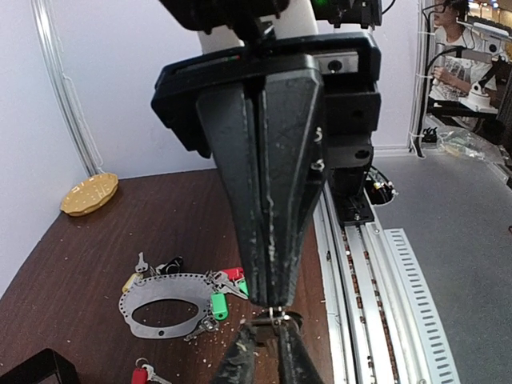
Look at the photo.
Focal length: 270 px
Q1. The red-tagged key at (139, 372) sits on which side of the fingers, left or right?
A1. Left.

Q2. The gripper tips — how far from the green-tagged key at (219, 306)?
A2. Around 303 millimetres to the green-tagged key at (219, 306).

Q3. In the wrist camera's image, what's the vertical gap between the red-tagged key at (139, 372) and the gripper's pointing direction?
A3. Roughly 247 millimetres down.

Q4. what's the forward distance to the red-tagged key at (139, 372) from the fingertips along the gripper's axis
A4. Around 97 millimetres to go.

